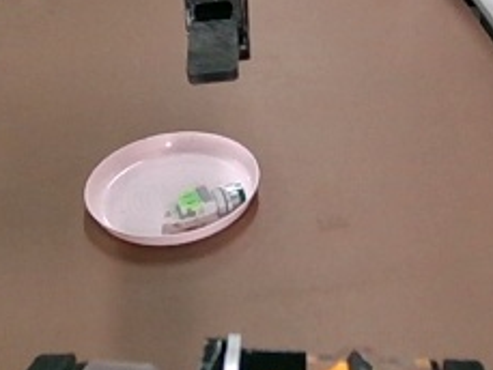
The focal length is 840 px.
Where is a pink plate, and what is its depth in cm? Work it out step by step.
Location: (134, 186)
Edge pixels: (85, 189), (259, 189)
Span in the image = 259 − 85 = 174 px
Physical span ≈ 18.5 cm
Depth = focal length × physical span / span in the image = 840 × 18.5 / 174 = 89.3 cm
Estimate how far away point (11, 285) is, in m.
0.788
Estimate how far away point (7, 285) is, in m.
0.789
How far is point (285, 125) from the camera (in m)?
1.010
